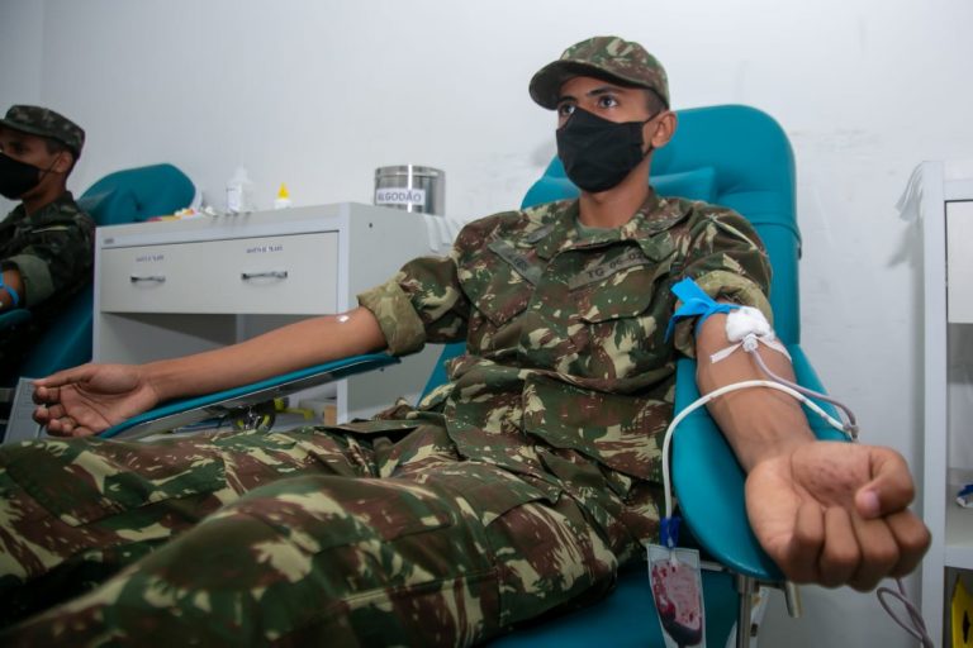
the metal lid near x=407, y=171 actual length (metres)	0.17
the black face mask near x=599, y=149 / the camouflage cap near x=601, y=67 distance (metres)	0.14
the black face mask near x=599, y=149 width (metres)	0.17
